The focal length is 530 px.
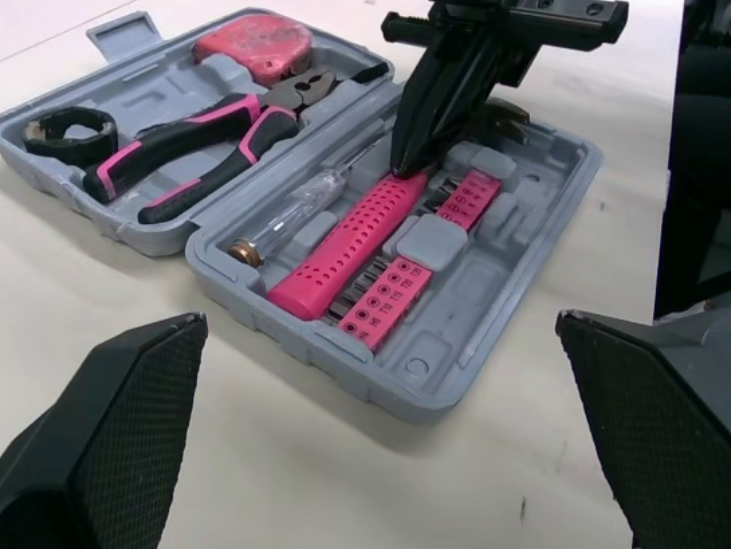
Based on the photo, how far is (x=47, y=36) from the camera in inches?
13.39

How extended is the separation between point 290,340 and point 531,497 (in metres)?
0.093

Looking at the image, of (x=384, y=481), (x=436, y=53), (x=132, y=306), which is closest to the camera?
(x=384, y=481)

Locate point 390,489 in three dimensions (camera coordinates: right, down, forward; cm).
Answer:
(0.8, 6.6, 16.1)

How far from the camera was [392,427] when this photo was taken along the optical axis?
0.173 m

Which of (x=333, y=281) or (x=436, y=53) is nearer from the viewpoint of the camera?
(x=333, y=281)

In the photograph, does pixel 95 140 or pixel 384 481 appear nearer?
pixel 384 481

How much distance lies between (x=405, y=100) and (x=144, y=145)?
0.123m

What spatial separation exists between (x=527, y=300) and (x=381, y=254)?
0.064 m

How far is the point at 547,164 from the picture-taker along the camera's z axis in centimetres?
28.0

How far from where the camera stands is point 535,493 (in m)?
0.167

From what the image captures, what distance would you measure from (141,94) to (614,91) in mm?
308

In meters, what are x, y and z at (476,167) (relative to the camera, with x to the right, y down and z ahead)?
(0.054, -0.053, 0.260)

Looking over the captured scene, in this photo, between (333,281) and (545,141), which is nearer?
(333,281)

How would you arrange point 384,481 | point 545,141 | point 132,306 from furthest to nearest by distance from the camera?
point 545,141, point 132,306, point 384,481

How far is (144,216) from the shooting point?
21.1 cm

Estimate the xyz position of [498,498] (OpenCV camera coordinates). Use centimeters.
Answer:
(4.2, 7.0, 16.4)

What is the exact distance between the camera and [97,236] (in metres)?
0.220

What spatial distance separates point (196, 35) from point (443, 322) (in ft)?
0.806

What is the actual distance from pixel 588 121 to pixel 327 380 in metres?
0.251

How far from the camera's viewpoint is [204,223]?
0.213 meters

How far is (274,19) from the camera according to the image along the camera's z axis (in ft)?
1.086

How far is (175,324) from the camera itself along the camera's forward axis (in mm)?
90
